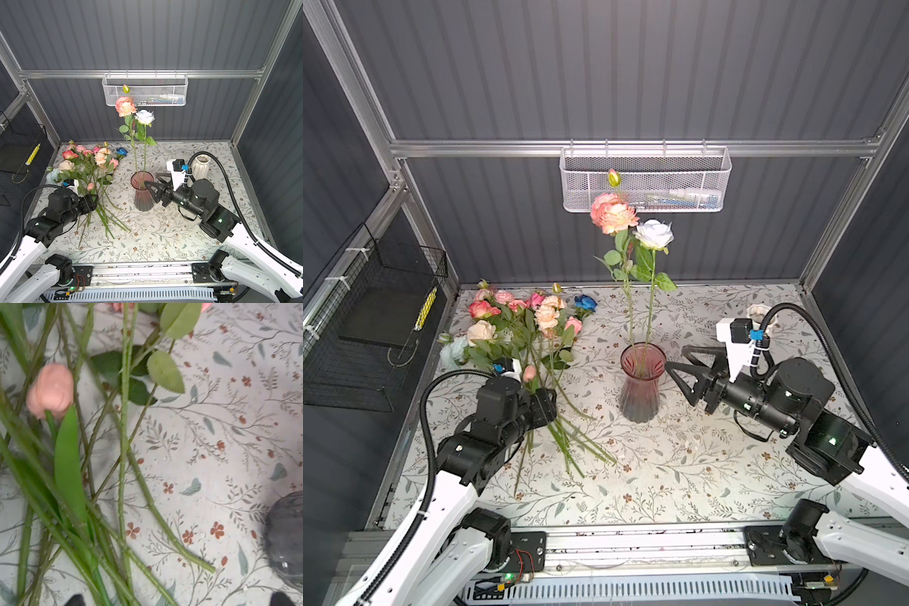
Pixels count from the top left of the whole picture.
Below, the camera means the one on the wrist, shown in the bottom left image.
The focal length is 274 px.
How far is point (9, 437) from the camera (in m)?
0.223
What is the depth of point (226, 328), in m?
0.399
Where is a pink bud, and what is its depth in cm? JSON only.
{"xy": [49, 389], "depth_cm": 21.2}
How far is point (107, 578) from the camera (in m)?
0.233
